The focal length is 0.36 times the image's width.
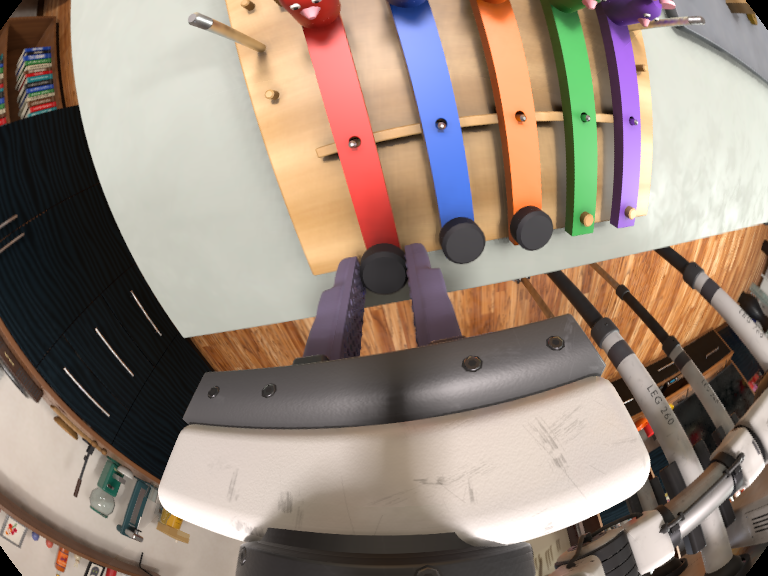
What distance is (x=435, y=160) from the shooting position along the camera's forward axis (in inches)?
5.34

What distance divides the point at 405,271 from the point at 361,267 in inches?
0.88

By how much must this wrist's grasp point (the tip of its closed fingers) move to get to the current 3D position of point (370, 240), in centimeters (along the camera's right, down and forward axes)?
(-0.8, -1.6, 1.0)

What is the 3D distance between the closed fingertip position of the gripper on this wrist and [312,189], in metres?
0.07

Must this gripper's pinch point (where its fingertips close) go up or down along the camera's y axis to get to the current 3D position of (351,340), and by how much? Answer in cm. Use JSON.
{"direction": "down", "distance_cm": 3.2}

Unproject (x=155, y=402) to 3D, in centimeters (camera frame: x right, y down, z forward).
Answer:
(-112.5, 56.4, 96.4)

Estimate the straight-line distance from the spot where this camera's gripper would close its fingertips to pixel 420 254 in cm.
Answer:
2.7

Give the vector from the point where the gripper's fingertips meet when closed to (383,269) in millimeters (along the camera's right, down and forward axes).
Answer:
(-1, 3, -13)

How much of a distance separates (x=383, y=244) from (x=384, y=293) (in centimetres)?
2.6

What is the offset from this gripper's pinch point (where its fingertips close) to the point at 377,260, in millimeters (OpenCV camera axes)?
(-4, -2, -16)

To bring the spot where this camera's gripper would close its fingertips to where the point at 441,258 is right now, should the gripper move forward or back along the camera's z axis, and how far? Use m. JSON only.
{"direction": "forward", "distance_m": 0.061}

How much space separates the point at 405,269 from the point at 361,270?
0.02 m

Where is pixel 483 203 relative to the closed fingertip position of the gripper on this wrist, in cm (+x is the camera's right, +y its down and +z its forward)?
(6.6, -4.4, 2.0)

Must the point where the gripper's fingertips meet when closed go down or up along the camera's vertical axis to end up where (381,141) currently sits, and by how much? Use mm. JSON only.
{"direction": "up", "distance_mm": 76}

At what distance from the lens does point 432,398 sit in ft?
0.17

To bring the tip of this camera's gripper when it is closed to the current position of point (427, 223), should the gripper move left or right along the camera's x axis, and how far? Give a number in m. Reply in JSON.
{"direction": "right", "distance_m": 0.029}

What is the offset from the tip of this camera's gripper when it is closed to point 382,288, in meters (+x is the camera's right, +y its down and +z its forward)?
(-0.001, 0.012, -0.007)

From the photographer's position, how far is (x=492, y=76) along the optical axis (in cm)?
11.2

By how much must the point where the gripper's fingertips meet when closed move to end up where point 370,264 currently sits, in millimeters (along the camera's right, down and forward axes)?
(-7, 0, -14)

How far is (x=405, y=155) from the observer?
0.16 meters
